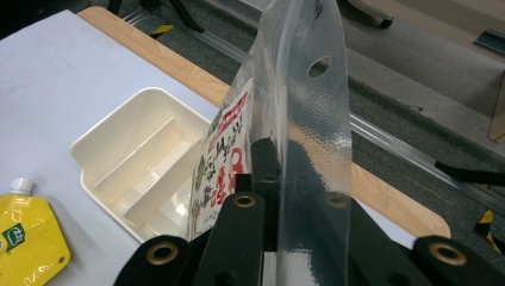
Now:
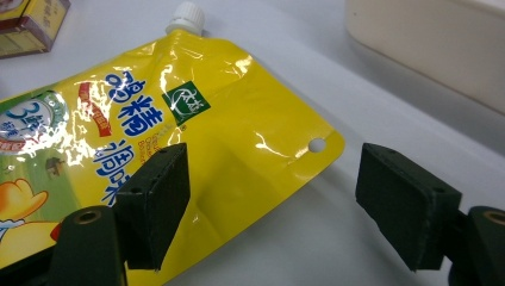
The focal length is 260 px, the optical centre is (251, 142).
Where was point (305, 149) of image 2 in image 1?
[56, 262]
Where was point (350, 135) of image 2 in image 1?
[93, 245]
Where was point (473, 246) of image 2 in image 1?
on the gripper
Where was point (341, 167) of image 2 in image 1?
[85, 261]
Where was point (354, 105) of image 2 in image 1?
[99, 230]
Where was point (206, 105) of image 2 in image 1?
[23, 239]
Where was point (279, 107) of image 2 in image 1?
[53, 242]
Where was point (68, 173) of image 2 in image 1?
out of view
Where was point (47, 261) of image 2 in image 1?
on the gripper
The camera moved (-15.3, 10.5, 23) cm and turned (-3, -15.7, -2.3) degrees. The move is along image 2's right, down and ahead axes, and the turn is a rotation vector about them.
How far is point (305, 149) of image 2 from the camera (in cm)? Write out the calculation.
Same point in image 1: (56, 262)
Lens distortion: small
Without the rotation = (56, 262) rotated by (3, 15.7, 2.3) degrees = (149, 225)
Shift in x = 149 - 305 = -156 px
Pixels from centre = 149 - 251 = -102 px
Depth = (focal length · move right - pixels from centre · move ahead) / shift = (260 · (-15.3) - (-102) · 23) / (-156) = (-3978 - (-2346)) / (-156) = -1632 / (-156) = 10.5 cm
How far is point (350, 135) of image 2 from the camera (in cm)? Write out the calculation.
Same point in image 1: (93, 245)
Lens distortion: small
Without the rotation = (93, 245) rotated by (3, 15.7, 2.3) degrees = (177, 215)
Shift in x = 177 - 350 = -173 px
Pixels from centre = 177 - 251 = -74 px
Depth = (focal length · move right - pixels from centre · move ahead) / shift = (260 · (-15.3) - (-74) · 23) / (-173) = (-3978 - (-1702)) / (-173) = -2276 / (-173) = 13.2 cm
